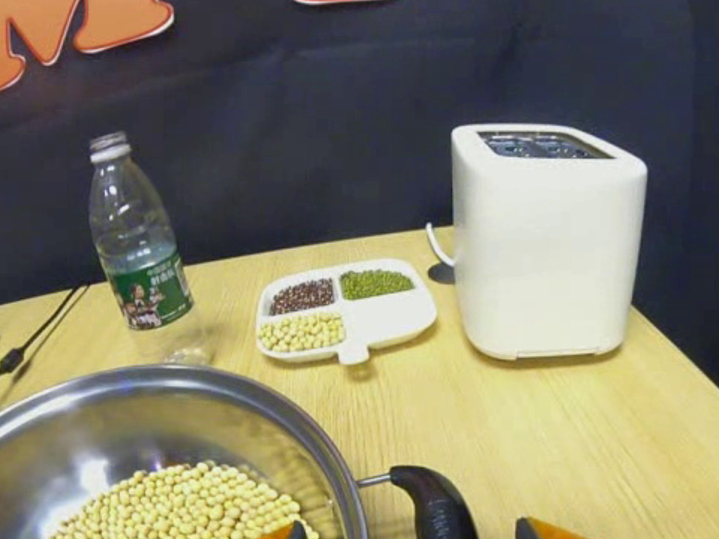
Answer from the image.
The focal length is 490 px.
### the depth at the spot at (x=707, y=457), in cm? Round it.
about 20 cm

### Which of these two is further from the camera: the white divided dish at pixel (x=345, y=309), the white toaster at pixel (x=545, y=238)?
the white divided dish

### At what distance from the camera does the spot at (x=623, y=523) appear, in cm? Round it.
about 18 cm

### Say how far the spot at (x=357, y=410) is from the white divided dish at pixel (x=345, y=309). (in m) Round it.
about 0.13 m

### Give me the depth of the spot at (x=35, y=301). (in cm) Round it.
about 59 cm

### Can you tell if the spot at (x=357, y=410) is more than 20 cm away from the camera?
yes

